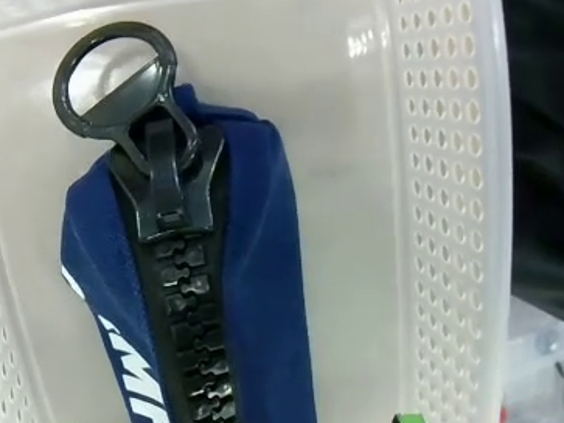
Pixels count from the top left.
Guess how far the blue pouch at (268,277) is from the lens. Answer in centimeters. Format: JSON
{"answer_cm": 18.4}
Depth comparison between point (252,195) and point (424,342): which is farther? Format: JSON
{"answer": "point (424,342)"}
What's the depth of point (396,244) in this frame? Answer in centimeters. Format: JSON
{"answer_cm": 26.4}
Tell me the distance between the camera and point (538,380). Answer in centimeters. Format: JSON
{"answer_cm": 137.2}
please estimate depth for point (210,408)
Answer in centimeters. Format: JSON
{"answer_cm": 15.7}
Say the depth of point (327,374). Answer in centimeters. Format: JSON
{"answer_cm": 27.1}
what depth is point (81,364) at
Answer in centimeters. Format: JSON
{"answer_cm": 24.6}
